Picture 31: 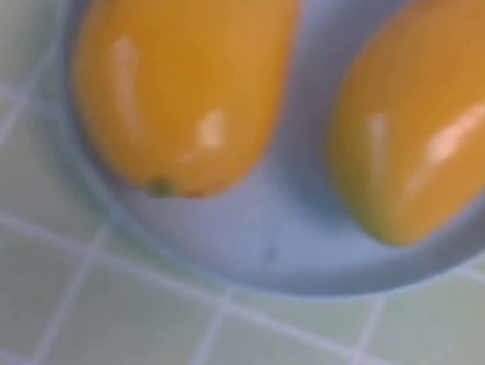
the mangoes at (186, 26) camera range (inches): 10
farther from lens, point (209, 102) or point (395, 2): point (395, 2)
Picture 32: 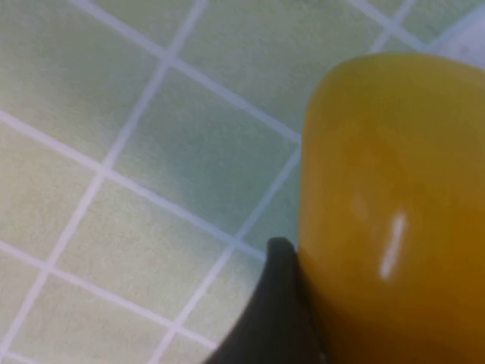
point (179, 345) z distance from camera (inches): 7
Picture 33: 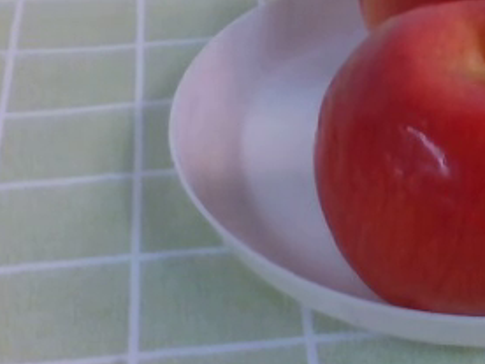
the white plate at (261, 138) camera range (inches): 14
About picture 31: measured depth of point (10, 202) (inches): 12
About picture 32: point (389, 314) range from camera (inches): 3
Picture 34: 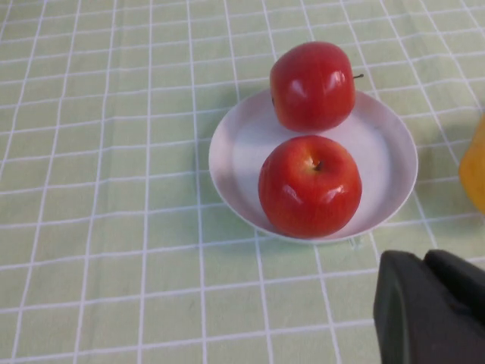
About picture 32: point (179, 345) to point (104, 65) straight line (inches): 4
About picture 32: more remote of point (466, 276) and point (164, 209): point (164, 209)
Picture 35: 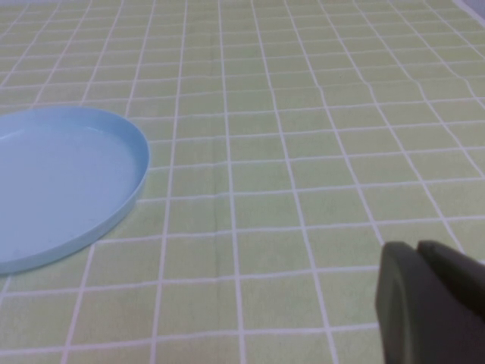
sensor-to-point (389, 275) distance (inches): 4
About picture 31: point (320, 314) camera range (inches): 11
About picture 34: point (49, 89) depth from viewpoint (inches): 21
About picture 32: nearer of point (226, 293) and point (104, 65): point (104, 65)
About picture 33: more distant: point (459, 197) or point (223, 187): point (223, 187)
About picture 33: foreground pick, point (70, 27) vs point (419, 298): point (419, 298)
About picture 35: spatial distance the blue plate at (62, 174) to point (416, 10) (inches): 20
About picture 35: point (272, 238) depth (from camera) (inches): 12
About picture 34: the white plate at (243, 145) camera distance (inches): 18
